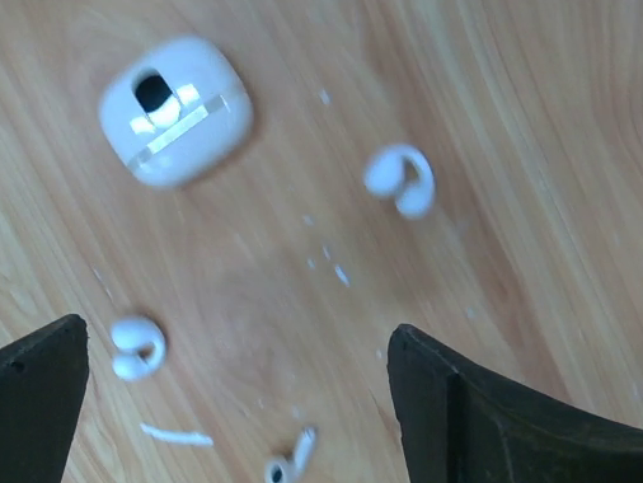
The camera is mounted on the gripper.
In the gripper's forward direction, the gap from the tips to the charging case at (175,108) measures 82 mm.
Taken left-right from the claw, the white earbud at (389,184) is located 54 mm to the right.
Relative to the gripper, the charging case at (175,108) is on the left.
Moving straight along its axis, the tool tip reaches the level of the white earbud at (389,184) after 71 mm.
